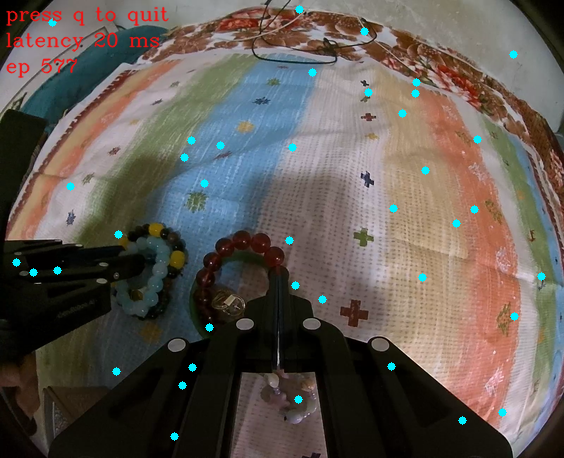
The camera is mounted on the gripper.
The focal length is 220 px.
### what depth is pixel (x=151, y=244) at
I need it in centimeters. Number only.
15.4

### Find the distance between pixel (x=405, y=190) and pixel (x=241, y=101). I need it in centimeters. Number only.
23.4

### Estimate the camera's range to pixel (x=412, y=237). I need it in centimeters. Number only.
15.8

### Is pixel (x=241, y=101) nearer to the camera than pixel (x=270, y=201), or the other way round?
pixel (x=270, y=201)

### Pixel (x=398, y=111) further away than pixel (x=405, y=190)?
Yes

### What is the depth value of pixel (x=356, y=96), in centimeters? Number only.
26.0

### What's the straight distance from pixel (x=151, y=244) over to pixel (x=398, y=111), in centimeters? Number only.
34.7

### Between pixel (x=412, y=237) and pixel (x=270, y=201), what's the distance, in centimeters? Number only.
12.3

